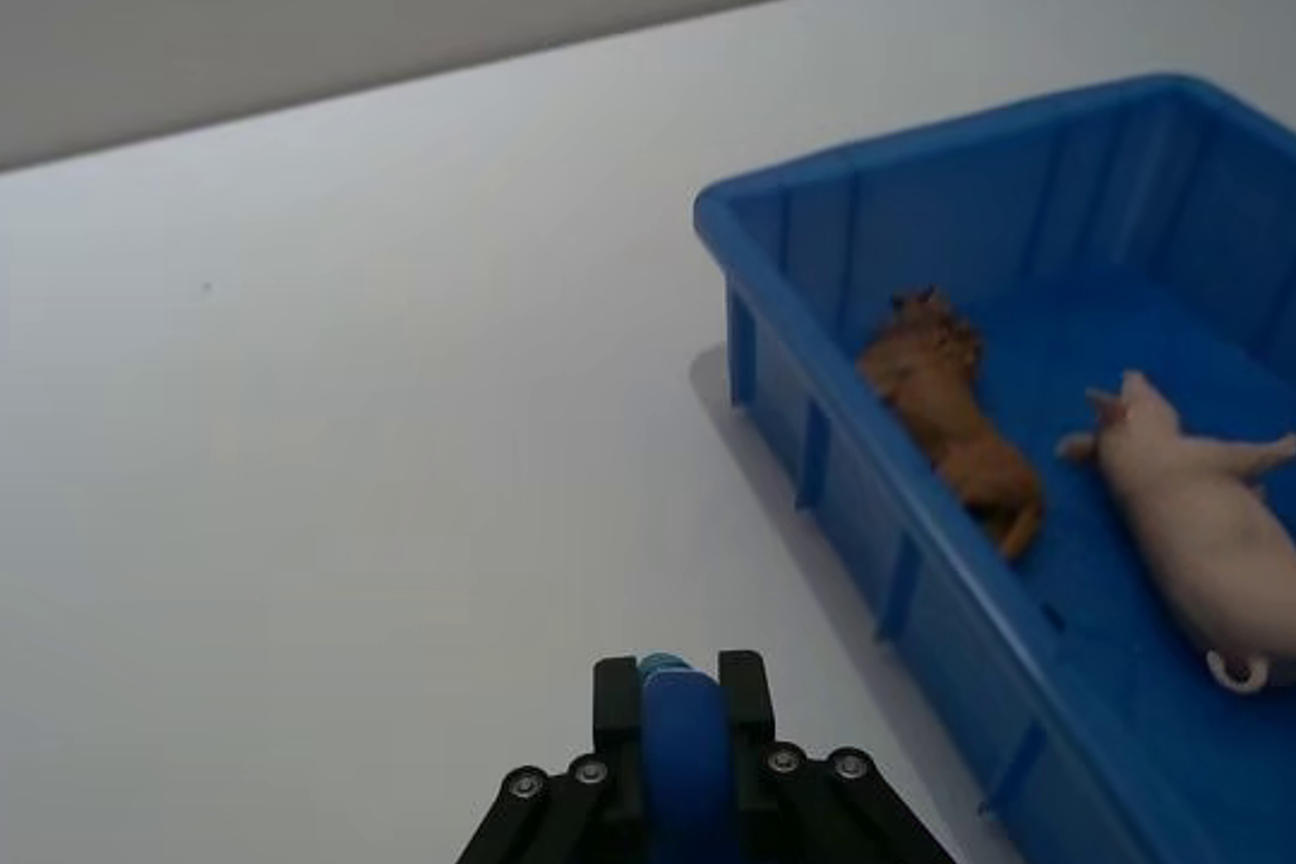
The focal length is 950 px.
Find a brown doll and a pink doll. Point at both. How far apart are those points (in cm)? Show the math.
Brown doll: pixel (949, 423), depth: about 25.2 cm
Pink doll: pixel (1213, 536), depth: about 22.5 cm
Offset across the image: about 6.0 cm
Depth offset = 25.2 - 22.5 = 2.7 cm
Straight-line distance = sqrt(offset across the image^2 + depth offset^2) = sqrt(6.0^2 + 2.7^2) = 6.6 cm
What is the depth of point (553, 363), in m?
0.324
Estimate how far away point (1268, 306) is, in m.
0.287
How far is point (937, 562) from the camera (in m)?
0.178
